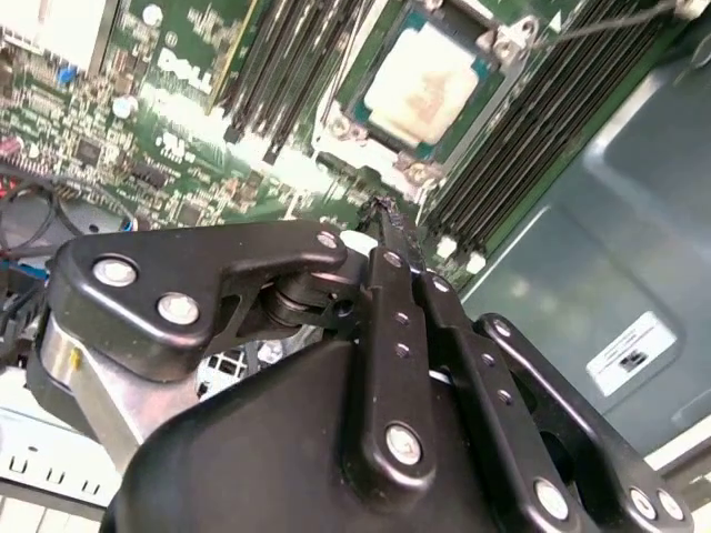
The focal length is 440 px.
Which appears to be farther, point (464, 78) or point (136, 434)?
point (464, 78)

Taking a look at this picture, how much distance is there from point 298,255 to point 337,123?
0.420 ft

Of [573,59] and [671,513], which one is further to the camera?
[573,59]

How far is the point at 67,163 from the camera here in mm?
231

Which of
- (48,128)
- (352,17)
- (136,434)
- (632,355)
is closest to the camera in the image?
(136,434)

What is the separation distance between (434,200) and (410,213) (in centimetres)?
1.5

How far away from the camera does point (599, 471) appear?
0.091 metres

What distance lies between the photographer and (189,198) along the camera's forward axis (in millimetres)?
241

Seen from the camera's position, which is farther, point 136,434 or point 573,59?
point 573,59

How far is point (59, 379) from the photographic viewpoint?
7.6cm

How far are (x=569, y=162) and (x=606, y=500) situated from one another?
0.191 meters

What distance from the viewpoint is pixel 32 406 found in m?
0.212

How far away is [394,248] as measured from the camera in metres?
0.143

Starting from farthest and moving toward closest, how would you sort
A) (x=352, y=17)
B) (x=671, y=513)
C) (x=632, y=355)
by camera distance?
(x=352, y=17), (x=632, y=355), (x=671, y=513)

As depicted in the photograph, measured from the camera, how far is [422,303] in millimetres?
123

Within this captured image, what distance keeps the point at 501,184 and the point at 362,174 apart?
0.074 metres

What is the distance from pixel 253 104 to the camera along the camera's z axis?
21.2cm

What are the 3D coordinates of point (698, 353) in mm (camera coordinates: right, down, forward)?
(107, 28, 135)

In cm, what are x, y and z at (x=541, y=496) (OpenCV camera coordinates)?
(2.9, 3.6, 6.7)

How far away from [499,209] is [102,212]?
0.225m

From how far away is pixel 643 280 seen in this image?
6.46 inches

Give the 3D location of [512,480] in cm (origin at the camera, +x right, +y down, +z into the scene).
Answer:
(2.5, 3.4, 6.8)

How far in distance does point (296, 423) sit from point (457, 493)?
0.092 feet
